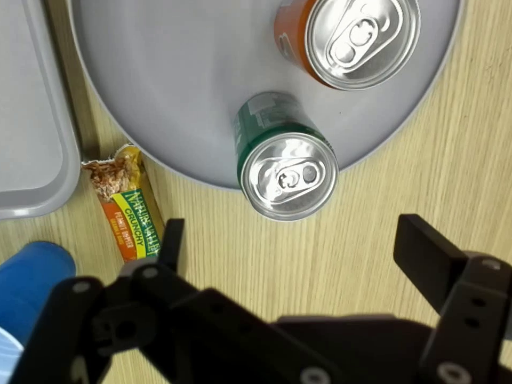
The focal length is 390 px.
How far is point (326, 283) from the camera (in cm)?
37.6
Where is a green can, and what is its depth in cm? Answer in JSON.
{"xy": [289, 169], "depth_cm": 21.4}
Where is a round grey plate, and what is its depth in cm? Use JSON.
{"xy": [182, 56], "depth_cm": 29.1}
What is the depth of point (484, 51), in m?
0.286
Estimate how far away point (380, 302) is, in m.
0.383
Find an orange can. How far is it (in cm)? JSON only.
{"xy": [336, 33], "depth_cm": 18.6}
